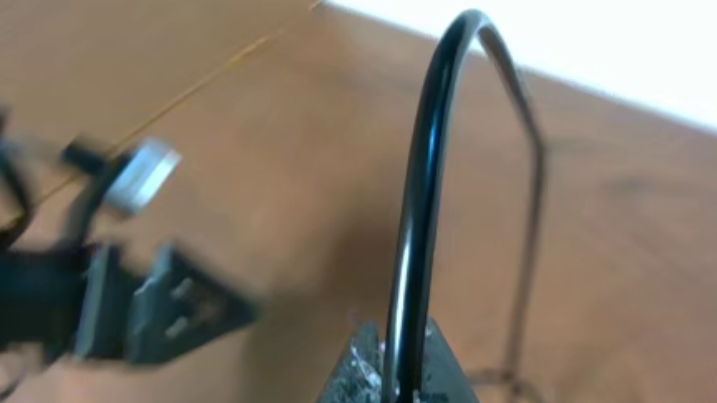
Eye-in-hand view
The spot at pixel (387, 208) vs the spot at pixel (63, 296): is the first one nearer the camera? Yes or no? No.
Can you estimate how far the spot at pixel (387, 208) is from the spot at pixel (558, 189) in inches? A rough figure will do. Roughly 6 inches.
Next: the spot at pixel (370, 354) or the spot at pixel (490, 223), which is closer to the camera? The spot at pixel (370, 354).
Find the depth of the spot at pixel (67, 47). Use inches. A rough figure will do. Roughly 28 inches.
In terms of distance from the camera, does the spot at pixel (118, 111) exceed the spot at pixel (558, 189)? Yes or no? Yes.
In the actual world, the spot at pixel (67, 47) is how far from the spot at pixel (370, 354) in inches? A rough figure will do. Roughly 30 inches.
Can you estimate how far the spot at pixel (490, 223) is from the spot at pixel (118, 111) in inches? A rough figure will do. Roughly 23 inches.
